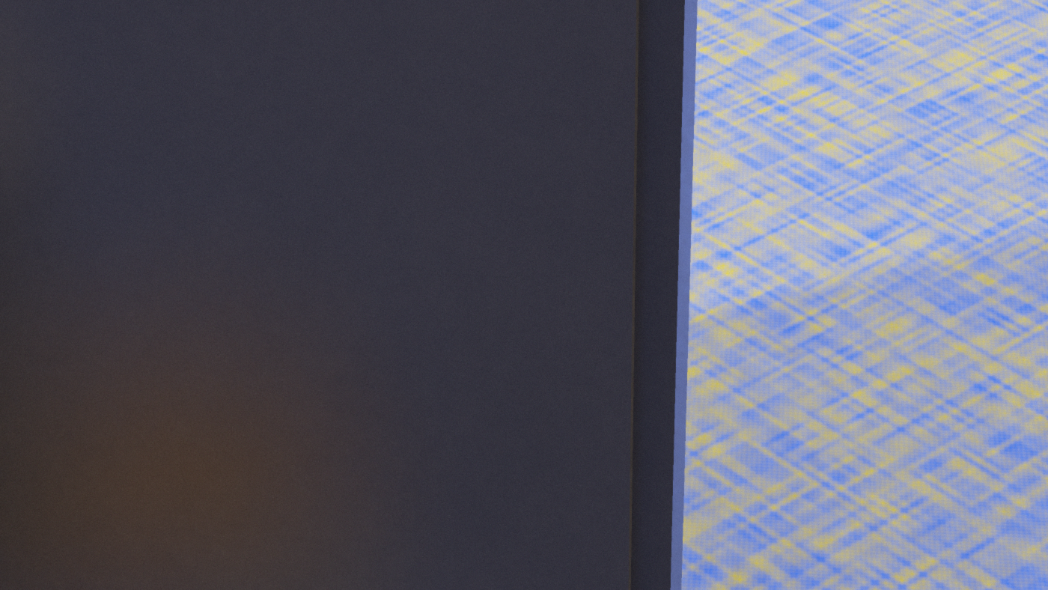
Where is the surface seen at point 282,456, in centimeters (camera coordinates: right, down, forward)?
(-4.3, 2.9, 49.2)

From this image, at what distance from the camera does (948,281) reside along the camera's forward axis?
3.752 ft

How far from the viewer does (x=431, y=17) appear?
0.441m

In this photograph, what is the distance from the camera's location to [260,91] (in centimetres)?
45.1

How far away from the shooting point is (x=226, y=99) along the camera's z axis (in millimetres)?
452

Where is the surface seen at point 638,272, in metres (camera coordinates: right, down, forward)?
(0.020, -0.004, 0.483)

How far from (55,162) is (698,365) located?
0.654 metres

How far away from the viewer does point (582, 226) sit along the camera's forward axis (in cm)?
46.1

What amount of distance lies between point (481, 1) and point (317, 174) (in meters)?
0.043

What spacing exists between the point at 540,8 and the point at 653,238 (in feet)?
0.186

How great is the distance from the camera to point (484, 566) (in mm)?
503

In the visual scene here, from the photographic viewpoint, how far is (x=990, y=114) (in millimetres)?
1255

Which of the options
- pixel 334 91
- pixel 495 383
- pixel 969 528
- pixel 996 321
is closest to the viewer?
pixel 334 91

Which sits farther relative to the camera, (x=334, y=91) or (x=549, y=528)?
(x=549, y=528)

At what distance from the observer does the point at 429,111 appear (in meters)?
0.451

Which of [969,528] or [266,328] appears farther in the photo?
[969,528]

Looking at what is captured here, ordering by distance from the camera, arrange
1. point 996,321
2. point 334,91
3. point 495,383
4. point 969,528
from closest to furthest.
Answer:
point 334,91, point 495,383, point 969,528, point 996,321

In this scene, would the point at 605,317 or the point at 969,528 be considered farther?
the point at 969,528

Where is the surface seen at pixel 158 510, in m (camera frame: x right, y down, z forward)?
(-0.066, 0.039, 0.501)

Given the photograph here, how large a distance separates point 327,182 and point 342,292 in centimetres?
2.2

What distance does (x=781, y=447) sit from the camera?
1.052m

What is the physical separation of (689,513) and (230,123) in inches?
23.04

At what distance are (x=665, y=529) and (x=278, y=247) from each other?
0.096 m
